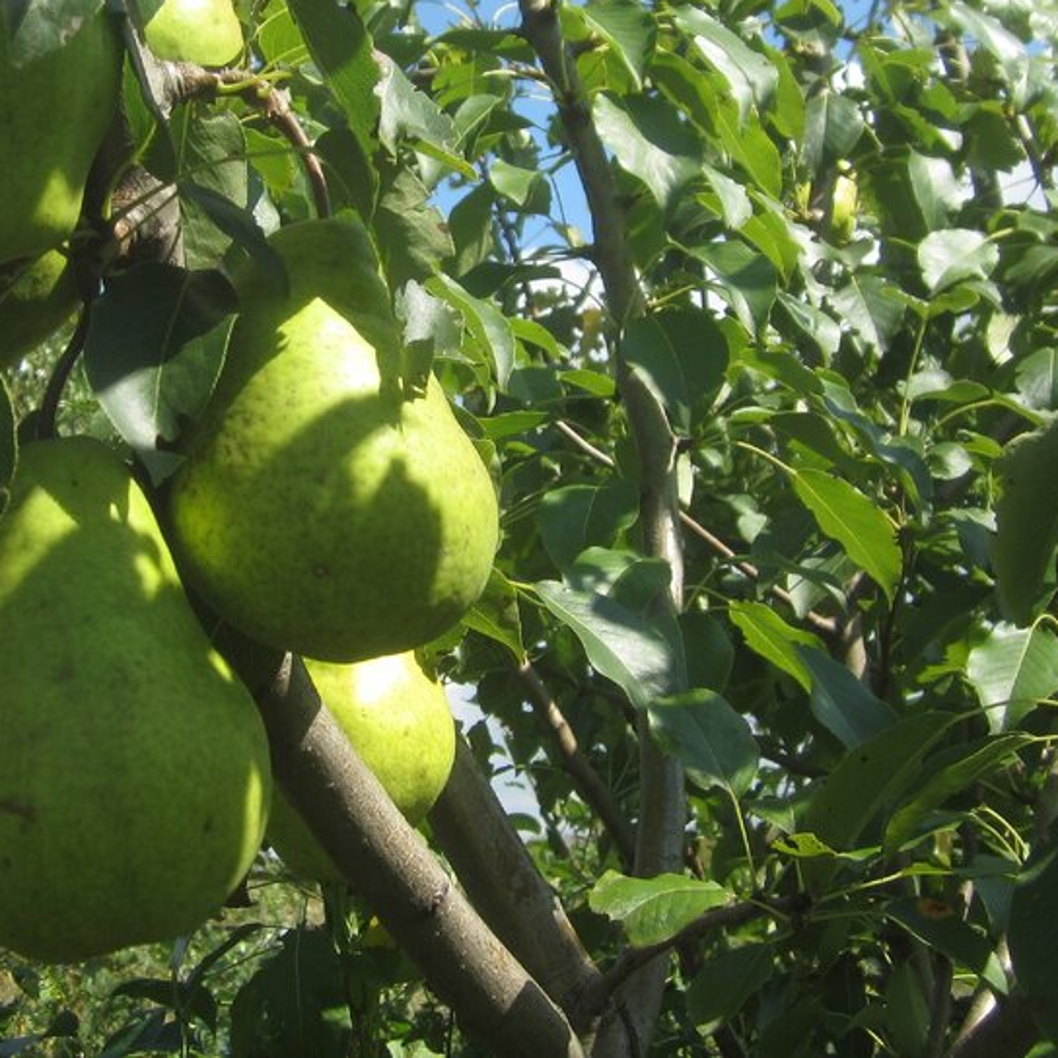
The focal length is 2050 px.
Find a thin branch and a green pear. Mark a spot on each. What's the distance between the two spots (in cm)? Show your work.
Thin branch: at (510, 885), depth ~ 52.1 cm
Green pear: at (88, 728), depth ~ 38.3 cm
Difference across the image ~ 10.8 cm
Depth difference = 52.1 - 38.3 = 13.8 cm
Straight-line distance = sqrt(difference across the image**2 + depth difference**2) = sqrt(10.8**2 + 13.8**2) = 17.5 cm
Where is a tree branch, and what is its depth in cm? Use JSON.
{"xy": [399, 874], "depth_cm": 43.3}
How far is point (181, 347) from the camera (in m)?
0.40
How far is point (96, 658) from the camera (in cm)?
39.3
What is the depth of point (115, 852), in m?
0.38
